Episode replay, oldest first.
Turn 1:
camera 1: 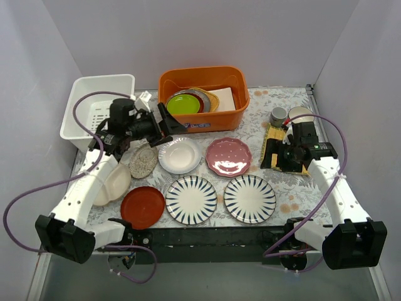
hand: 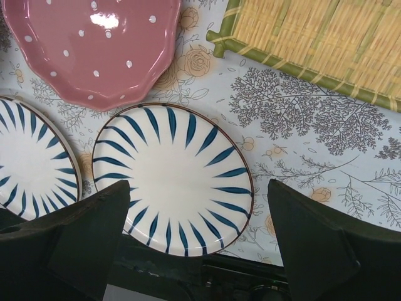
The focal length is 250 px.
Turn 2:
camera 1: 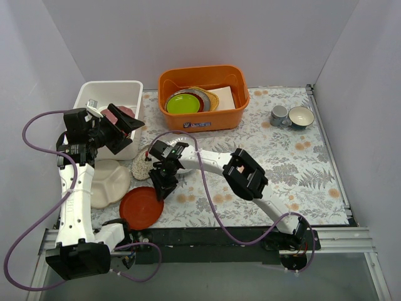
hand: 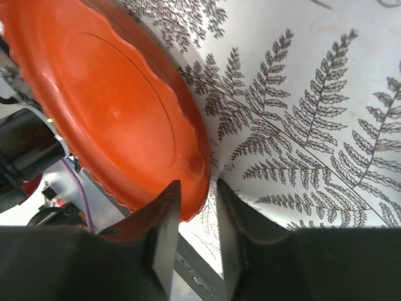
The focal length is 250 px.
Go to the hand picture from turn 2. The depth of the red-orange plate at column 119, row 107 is 6 inches.
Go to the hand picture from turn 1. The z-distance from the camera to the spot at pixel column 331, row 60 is 8 inches.
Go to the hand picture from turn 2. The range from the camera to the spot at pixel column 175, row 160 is 6 inches.
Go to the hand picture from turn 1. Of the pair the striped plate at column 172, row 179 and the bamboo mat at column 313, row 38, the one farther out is the striped plate.
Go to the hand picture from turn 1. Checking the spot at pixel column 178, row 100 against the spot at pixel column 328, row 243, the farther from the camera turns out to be the spot at pixel column 178, row 100.
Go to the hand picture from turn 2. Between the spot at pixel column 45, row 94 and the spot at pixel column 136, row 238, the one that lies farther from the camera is the spot at pixel column 45, row 94.
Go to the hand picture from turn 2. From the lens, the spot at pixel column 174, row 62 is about 5 inches away.
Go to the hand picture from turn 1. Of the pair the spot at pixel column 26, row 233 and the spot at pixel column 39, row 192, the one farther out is the spot at pixel column 39, row 192.
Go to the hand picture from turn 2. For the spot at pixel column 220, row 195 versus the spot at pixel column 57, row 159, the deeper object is the spot at pixel column 57, row 159.
